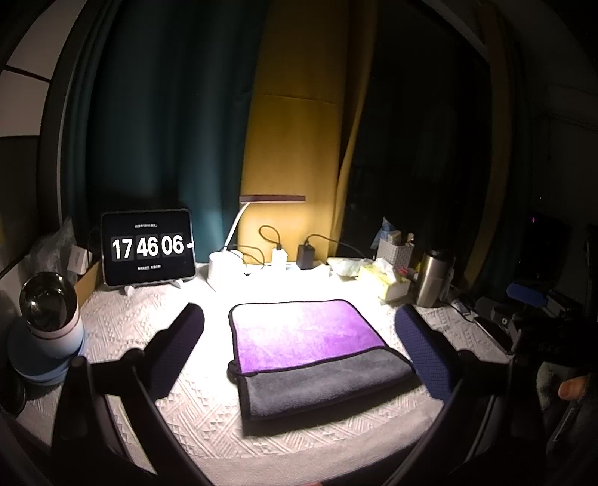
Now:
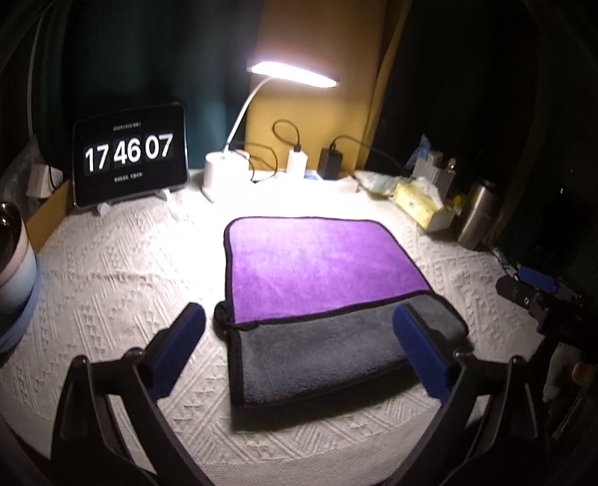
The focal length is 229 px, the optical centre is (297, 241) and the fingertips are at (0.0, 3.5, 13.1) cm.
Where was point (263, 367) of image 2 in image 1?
[261, 396]
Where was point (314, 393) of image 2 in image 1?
[294, 411]
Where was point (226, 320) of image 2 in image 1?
[236, 371]
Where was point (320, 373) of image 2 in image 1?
[298, 398]
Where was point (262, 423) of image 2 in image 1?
[263, 431]
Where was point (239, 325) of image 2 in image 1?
[245, 373]
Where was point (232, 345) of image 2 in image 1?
[241, 385]
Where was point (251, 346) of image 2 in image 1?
[253, 385]
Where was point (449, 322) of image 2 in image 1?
[398, 364]
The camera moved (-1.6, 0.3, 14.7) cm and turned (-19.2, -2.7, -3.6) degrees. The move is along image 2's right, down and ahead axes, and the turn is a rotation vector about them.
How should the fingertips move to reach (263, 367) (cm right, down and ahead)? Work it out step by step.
In image 1: (261, 396)
Lens distortion: too large to triangulate
Depth by eye ~ 18.4 cm
Right of the camera ~ -3.1 cm
Down from the camera ~ 11.5 cm
From the fingertips = (right, down, depth) - fingertips = (-3.1, 11.5, 18.4) - (0.0, 3.5, 13.1) = (-3.1, 8.0, 5.3) cm
Between the fingers? no
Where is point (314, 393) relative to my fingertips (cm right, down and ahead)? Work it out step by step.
In image 1: (294, 411)
Lens distortion: too large to triangulate
Depth by eye ~ 17.1 cm
Right of the camera ~ 1.5 cm
Down from the camera ~ 13.5 cm
From the fingertips = (right, down, depth) - fingertips = (1.5, 13.5, 17.1) - (0.0, 3.5, 13.1) = (1.5, 10.0, 4.0) cm
Between the fingers? no
